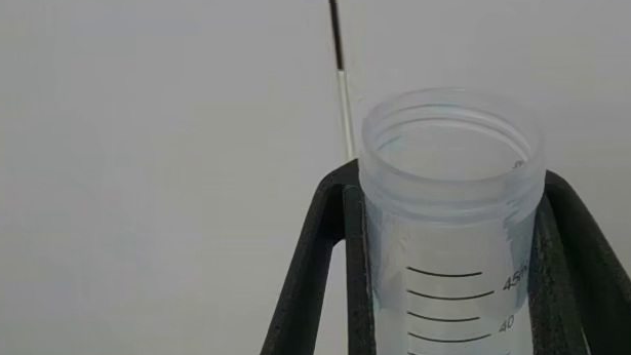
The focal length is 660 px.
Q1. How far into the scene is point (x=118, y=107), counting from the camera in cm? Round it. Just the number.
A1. 34

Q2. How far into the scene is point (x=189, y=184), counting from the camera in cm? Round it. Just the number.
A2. 37

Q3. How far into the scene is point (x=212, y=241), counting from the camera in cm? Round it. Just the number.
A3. 39

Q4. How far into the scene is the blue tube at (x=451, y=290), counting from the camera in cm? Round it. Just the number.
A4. 11

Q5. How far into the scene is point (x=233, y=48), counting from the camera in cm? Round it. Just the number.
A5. 33

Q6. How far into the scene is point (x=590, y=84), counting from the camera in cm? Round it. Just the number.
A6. 34

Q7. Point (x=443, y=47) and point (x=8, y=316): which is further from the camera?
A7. point (x=8, y=316)

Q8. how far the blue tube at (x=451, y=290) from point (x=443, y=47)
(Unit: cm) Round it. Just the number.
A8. 23

